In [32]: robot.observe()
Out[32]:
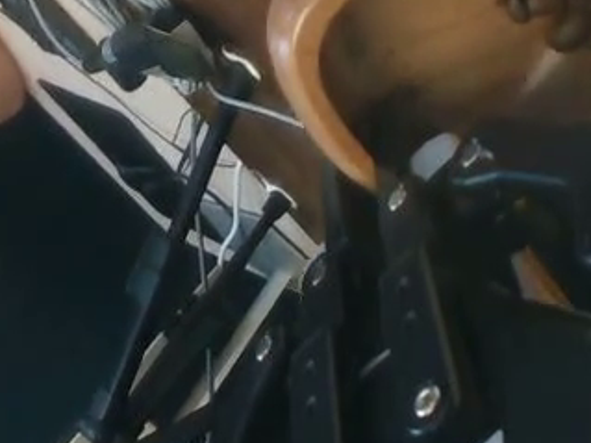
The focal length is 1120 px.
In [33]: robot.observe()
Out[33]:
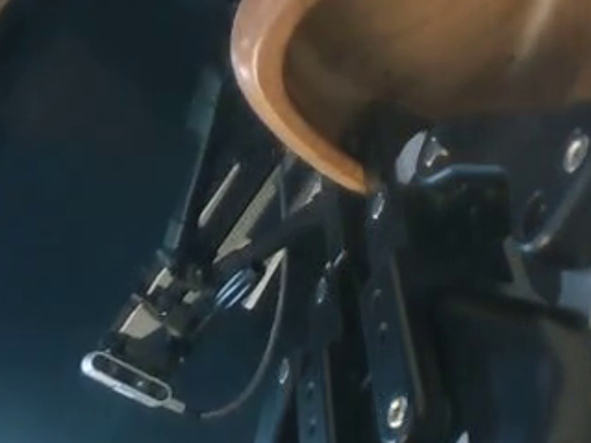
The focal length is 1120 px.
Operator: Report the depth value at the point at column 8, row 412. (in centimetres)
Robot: 237 cm
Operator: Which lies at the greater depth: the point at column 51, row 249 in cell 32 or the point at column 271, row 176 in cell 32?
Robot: the point at column 51, row 249 in cell 32
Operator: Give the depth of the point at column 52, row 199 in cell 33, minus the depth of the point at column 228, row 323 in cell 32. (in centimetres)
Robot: 121 cm
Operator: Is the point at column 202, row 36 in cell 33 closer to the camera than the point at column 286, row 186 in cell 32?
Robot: no
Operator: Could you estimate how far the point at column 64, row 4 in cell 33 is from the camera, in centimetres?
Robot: 325 cm
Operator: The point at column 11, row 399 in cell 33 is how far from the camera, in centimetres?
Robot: 239 cm
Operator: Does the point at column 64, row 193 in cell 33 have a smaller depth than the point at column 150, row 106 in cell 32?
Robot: no
